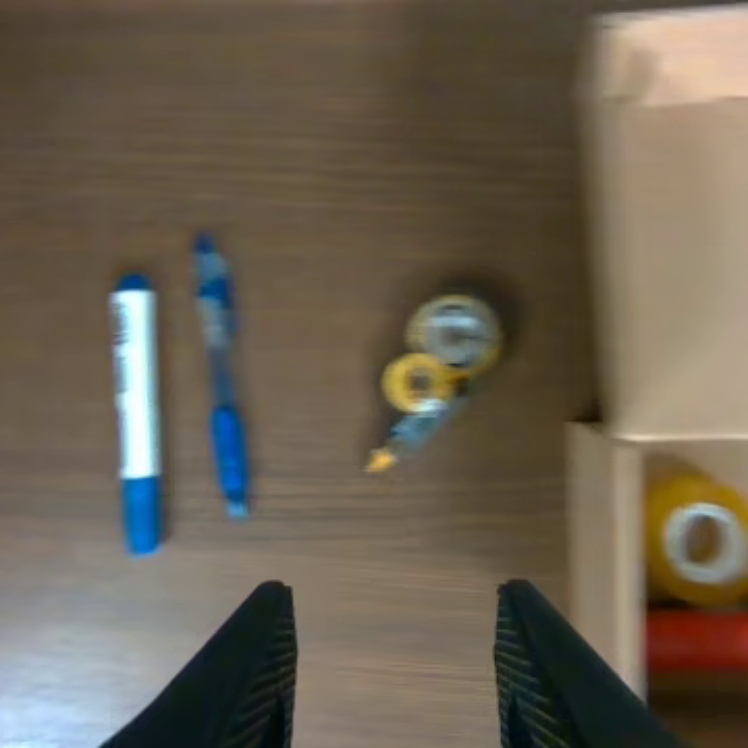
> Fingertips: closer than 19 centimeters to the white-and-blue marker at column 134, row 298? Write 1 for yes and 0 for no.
0
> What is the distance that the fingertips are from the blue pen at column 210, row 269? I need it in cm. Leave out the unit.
27.6
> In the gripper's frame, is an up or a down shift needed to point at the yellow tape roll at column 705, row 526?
down
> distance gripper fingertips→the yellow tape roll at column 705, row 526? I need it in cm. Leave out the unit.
26.0
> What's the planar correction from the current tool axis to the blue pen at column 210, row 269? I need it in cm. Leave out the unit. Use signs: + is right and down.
(-9.7, 2.9)
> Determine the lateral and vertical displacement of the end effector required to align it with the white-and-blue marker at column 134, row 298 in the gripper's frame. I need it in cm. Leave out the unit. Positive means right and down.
(-13.3, 3.9)
